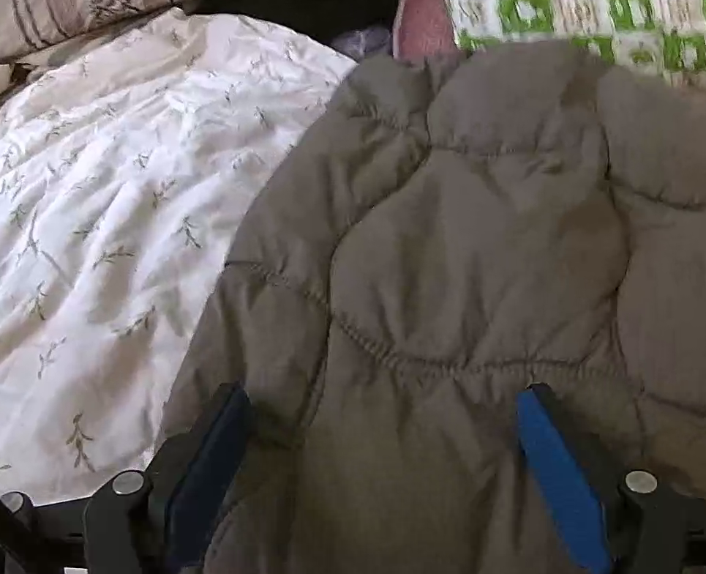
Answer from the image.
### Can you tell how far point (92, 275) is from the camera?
22.7 cm.

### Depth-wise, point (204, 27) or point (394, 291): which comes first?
Point (394, 291).

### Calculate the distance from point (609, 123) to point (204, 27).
41.0 cm.

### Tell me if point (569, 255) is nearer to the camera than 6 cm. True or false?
False.

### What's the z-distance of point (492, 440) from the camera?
10.5 cm.

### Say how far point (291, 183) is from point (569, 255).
10.3 cm.

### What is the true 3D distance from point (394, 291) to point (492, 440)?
5.2 cm.

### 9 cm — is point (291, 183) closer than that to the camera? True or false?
False.

